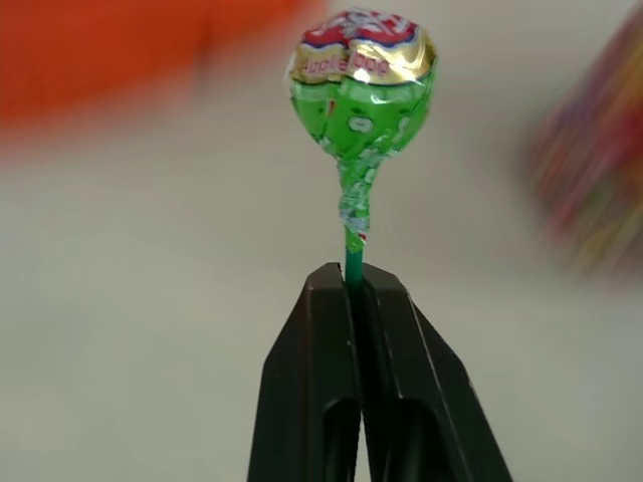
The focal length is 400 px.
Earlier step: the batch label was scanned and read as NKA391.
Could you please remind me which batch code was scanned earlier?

The batch code scanned earlier was NKA391.

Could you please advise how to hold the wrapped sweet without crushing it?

Please grip it gently by its thin stick and avoid squeezing the round head.

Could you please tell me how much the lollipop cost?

Sorry, I can't tell its price.

Give me the direct distance from point (392,277) to the green lollipop at (362,85).

40 millimeters

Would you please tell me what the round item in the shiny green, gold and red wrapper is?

It is a wrapped lollipop on a stick.

